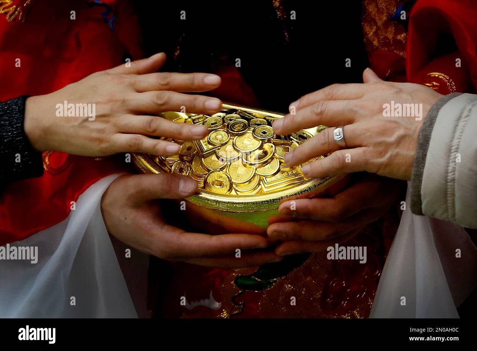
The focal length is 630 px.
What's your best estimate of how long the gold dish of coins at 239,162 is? 7.5 inches, roughly.
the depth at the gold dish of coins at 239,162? Depth: 22.9 inches.
